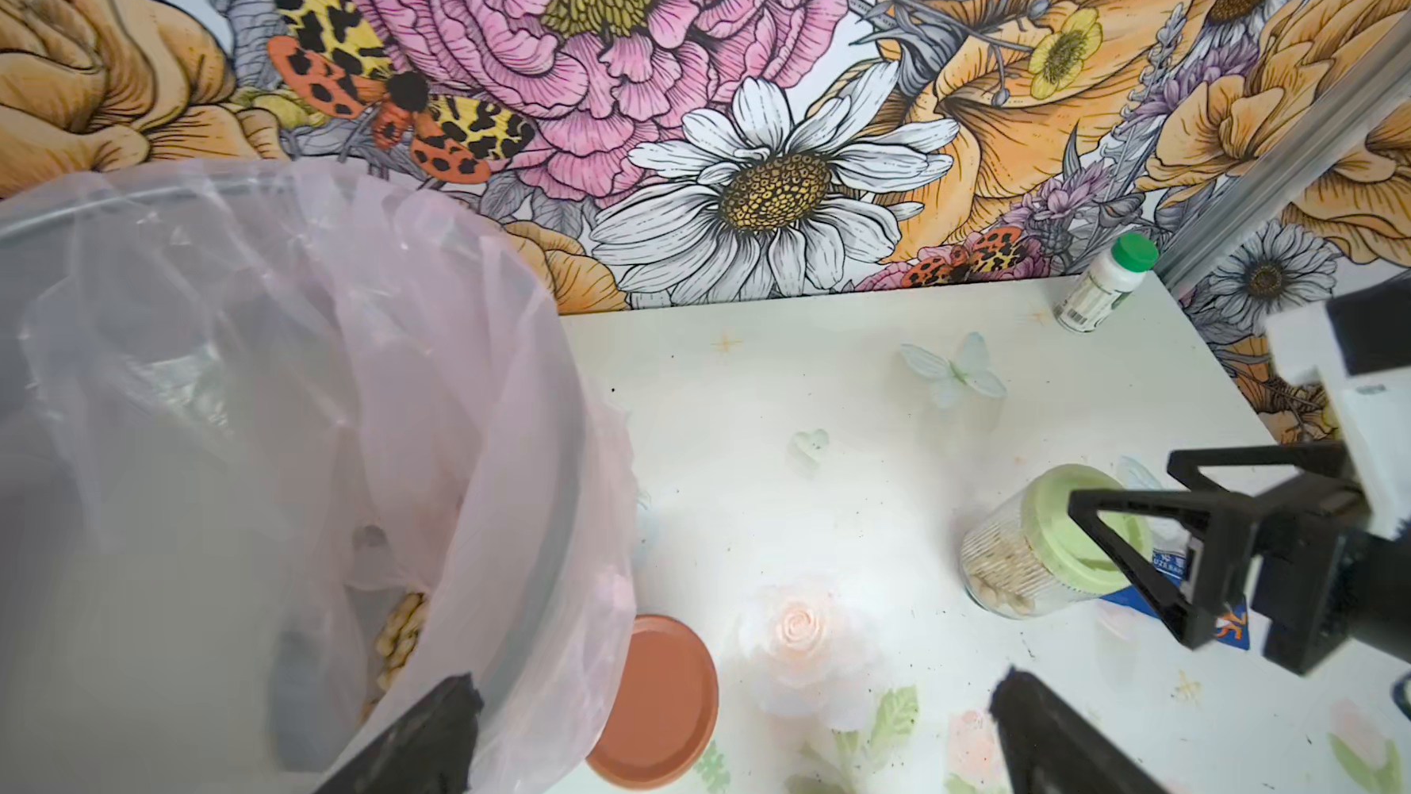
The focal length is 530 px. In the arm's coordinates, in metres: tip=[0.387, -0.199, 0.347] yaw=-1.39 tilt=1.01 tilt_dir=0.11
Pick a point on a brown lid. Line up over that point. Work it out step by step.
Brown lid: pixel (653, 703)
Spot straight below the gripper: (699, 734)
Offset right in the image ~ -0.025 m
Offset up in the image ~ 0.014 m
Image right, in the arm's axes = (cos(yaw), sin(yaw)) = (cos(-1.39), sin(-1.39)) = (0.180, -0.984)
Image up, in the arm's axes = (-sin(yaw), cos(yaw)) = (0.984, 0.180)
Move = offset right * image right + offset up * image up = -0.025 * (0.180, -0.984) + 0.014 * (0.984, 0.180) = (0.009, 0.027) m
Target = tip + move = (0.387, -0.199) + (0.009, 0.027) = (0.396, -0.172) m
Distance to move = sqrt(0.009**2 + 0.027**2) = 0.028 m
Lined up already (within 0.02 m)? 0.028 >= 0.02, so no
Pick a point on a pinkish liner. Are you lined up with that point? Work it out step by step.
Pinkish liner: pixel (247, 439)
Spot straight below the gripper: (699, 734)
Offset right in the image ~ -0.223 m
Offset up in the image ~ 0.115 m
Image right, in the arm's axes = (cos(yaw), sin(yaw)) = (cos(-1.39), sin(-1.39)) = (0.180, -0.984)
Image up, in the arm's axes = (-sin(yaw), cos(yaw)) = (0.984, 0.180)
Move = offset right * image right + offset up * image up = -0.223 * (0.180, -0.984) + 0.115 * (0.984, 0.180) = (0.073, 0.240) m
Target = tip + move = (0.387, -0.199) + (0.073, 0.240) = (0.460, 0.041) m
Distance to move = sqrt(0.073**2 + 0.240**2) = 0.251 m
Lined up (within 0.02 m)? 0.251 >= 0.02, so no
